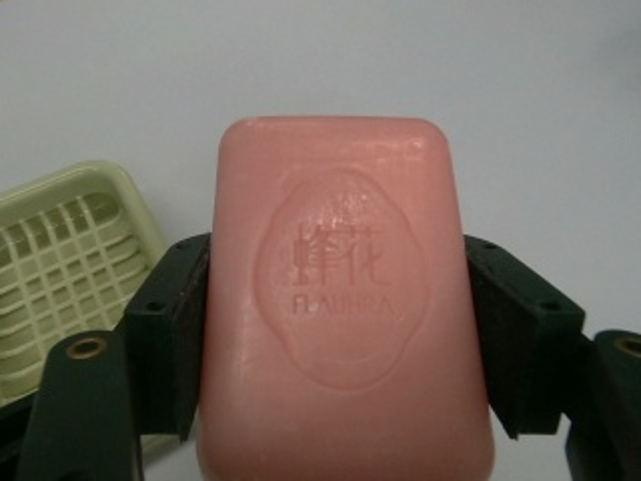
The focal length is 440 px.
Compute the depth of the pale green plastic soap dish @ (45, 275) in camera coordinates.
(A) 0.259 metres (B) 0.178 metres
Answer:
B
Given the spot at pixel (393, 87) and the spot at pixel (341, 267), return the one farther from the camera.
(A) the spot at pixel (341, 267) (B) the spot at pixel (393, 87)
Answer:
B
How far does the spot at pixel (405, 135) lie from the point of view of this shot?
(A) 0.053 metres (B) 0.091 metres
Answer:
B
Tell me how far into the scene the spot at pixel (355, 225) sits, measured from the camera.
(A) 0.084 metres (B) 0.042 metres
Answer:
A
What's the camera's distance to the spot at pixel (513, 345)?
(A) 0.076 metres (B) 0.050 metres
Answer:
A
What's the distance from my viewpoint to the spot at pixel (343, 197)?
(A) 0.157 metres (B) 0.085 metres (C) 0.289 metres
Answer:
B
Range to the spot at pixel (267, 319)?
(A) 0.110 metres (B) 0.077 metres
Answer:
B
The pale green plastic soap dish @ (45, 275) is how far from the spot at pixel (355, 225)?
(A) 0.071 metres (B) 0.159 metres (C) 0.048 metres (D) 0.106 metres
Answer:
B
